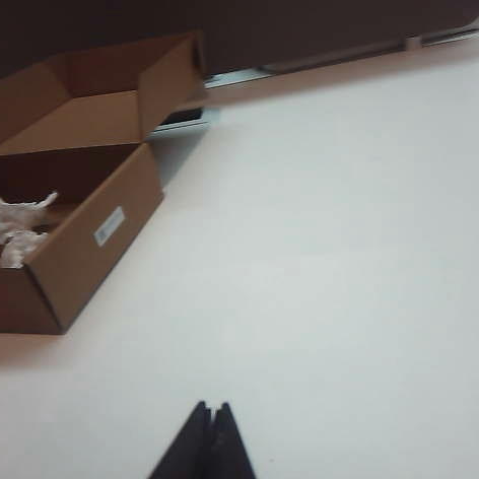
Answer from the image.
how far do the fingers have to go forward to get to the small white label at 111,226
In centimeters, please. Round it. I'd say 26 cm.
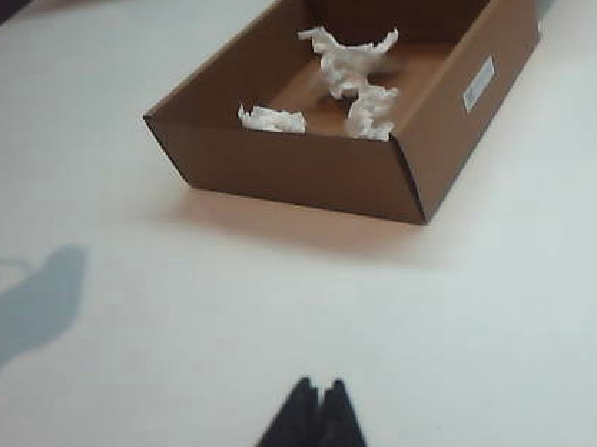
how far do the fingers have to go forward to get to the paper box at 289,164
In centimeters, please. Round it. I'd say 26 cm.
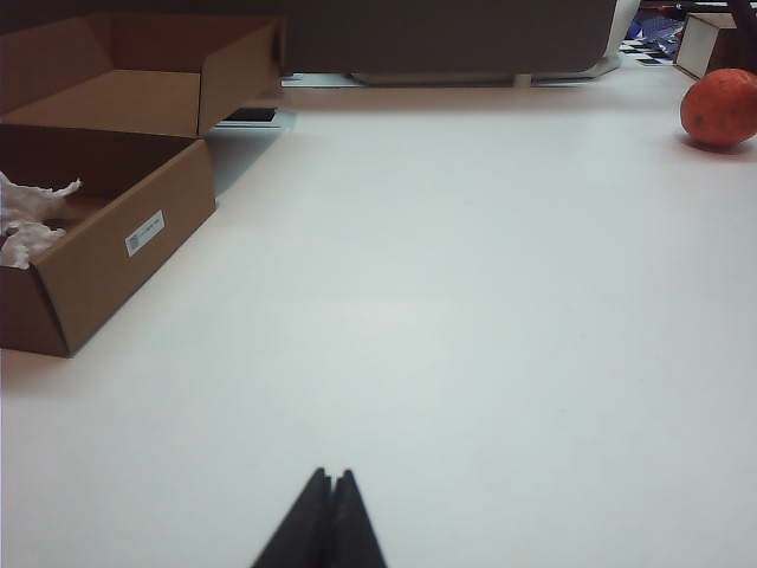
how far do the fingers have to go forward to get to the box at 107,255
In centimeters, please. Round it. I'd say 22 cm.
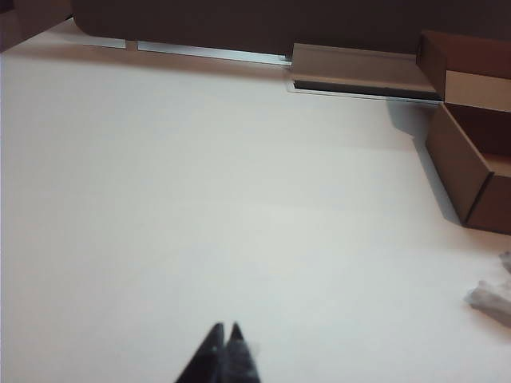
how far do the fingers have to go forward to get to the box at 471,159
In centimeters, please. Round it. I'd say 27 cm.
